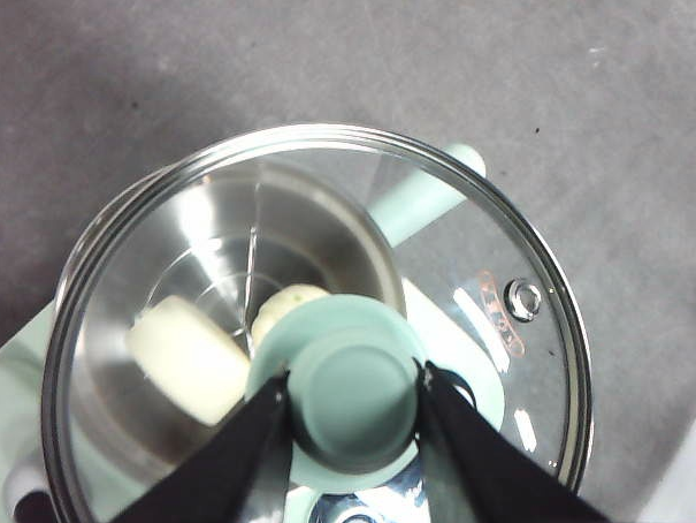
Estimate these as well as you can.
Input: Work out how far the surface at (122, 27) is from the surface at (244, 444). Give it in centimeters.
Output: That's roughly 40.8 centimeters.
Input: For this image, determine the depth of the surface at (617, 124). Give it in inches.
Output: That's 18.1 inches.
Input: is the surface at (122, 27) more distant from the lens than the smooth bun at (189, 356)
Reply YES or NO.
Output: YES.
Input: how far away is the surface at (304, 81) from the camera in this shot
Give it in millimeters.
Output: The depth is 420 millimeters.
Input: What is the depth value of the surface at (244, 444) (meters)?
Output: Depth: 0.088 meters.
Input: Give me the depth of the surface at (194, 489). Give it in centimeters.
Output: Estimated at 7.6 centimeters.
